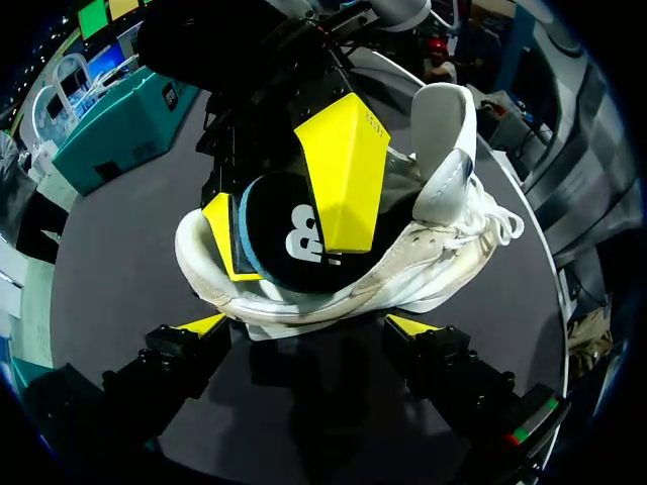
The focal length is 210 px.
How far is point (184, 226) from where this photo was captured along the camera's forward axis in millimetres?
85

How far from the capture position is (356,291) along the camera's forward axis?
0.327 feet

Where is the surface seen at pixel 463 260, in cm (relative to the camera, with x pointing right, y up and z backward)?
(11.5, -1.4, -13.9)

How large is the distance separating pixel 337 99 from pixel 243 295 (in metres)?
0.093

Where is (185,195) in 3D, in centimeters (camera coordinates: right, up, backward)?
(-17.4, 6.2, -24.2)

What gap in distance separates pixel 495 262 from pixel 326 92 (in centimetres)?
27.5

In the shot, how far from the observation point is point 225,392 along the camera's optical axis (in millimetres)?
146

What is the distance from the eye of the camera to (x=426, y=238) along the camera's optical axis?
0.094m

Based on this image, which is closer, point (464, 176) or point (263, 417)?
point (464, 176)

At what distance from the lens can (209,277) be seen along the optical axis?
86 millimetres

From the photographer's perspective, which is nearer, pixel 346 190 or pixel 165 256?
pixel 346 190

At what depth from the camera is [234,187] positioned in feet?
0.333

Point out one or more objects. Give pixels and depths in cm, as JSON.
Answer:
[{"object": "insole", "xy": [287, 236], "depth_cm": 8.1}]

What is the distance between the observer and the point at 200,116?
0.335 metres

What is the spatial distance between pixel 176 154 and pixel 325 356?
367 mm

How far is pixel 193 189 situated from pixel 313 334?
0.232 m

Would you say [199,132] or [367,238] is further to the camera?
[199,132]

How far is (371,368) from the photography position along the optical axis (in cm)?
15.9
